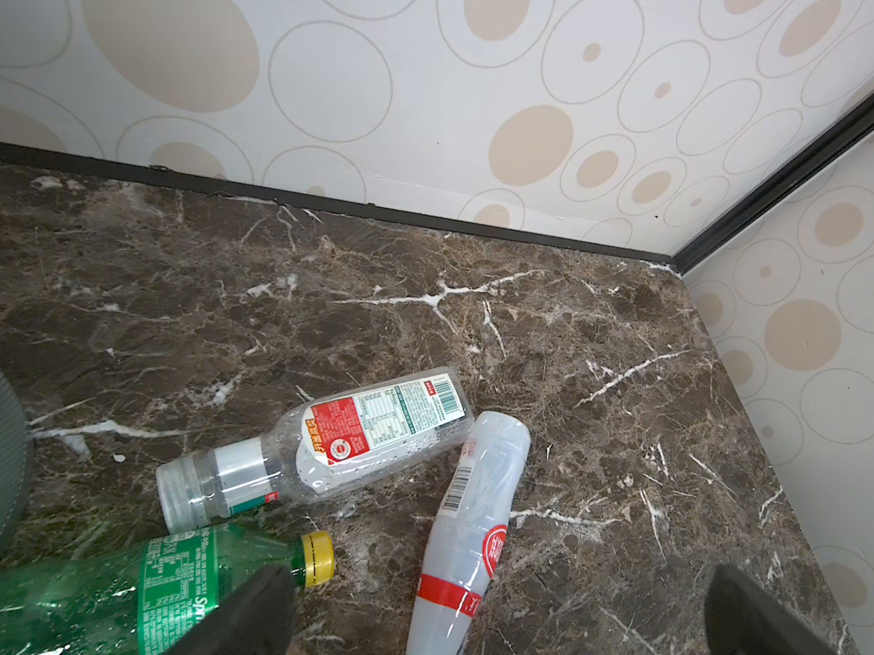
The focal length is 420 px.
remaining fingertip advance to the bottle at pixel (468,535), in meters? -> Roughly 0.155m ahead of the tips.
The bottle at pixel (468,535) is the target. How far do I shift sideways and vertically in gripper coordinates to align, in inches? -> Move 0.9in to the left and 6.4in down.
